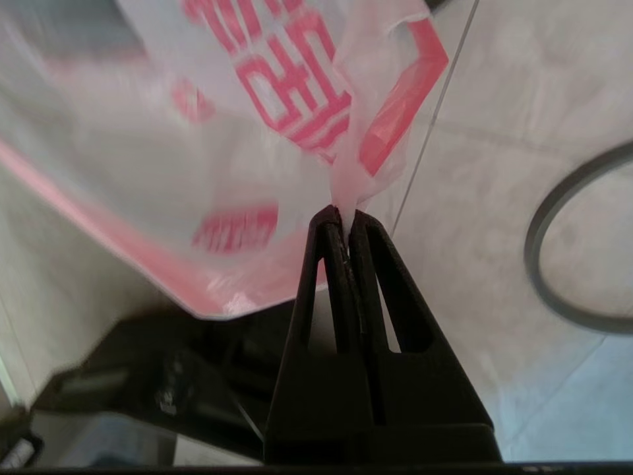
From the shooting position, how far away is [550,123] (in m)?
0.42

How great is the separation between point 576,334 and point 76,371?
2.077 feet

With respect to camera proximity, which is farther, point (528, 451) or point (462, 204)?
point (528, 451)

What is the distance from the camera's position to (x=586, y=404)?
61.5 cm

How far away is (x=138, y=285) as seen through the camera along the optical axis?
2.058 ft

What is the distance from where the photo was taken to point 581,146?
42.5 centimetres

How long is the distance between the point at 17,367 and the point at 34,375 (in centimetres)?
3.6

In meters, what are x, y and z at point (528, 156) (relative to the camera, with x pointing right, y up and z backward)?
(0.220, 0.084, -0.440)

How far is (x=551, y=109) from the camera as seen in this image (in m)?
0.41

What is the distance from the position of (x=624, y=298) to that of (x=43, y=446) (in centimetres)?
70.0

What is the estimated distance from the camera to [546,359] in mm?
592

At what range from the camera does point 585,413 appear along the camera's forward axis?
624 millimetres

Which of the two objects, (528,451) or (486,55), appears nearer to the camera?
(486,55)

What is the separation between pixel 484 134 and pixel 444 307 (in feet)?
0.82

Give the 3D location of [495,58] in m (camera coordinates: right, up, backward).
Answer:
(0.165, 0.165, -0.392)

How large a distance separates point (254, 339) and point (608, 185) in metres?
0.43

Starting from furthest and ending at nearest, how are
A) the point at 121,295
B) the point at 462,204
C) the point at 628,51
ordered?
the point at 121,295 > the point at 462,204 > the point at 628,51

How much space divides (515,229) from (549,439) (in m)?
0.40

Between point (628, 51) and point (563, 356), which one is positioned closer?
point (628, 51)

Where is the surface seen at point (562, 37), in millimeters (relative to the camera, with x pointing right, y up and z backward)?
(217, 176, -373)

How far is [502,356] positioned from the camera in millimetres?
608

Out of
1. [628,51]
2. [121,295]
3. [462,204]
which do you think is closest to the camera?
[628,51]

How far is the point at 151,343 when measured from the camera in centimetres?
49.0
